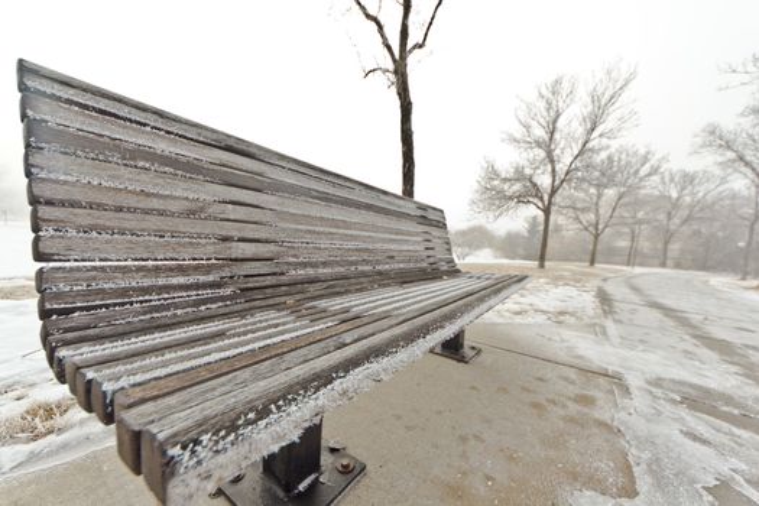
What is the Euclidean distance between the point at (139, 259) and the bench backrest @ (193, 217) in millimetres? Just the number.
175
How much distance separates the camera from the bench backrest in millimetres? Just the number.
1022
Give me the range from the camera to the point at (193, 182). Give it in millimetres. Just the number.
1044
Length of the straight line joining the point at (193, 182) and the point at (143, 177) in millimetres? Just the number.
124
Is the point at (143, 177) in excess of 400 mm from the lens?
yes
Where along the depth axis is the point at (243, 229), counting from the camera in millimetres? Just the number.
1155
Estimate how far from the lens the point at (139, 259) is. Give it in millimetres. Just the number.
902
